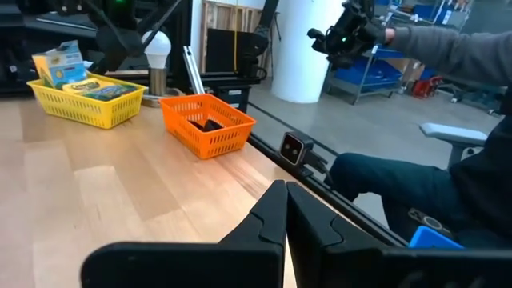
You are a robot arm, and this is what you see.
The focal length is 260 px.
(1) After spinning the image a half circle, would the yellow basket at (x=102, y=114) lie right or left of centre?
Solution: right
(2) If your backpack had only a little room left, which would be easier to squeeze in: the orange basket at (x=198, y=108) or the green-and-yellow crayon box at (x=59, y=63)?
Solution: the green-and-yellow crayon box
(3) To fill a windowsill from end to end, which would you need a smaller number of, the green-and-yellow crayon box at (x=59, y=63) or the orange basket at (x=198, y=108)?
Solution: the orange basket
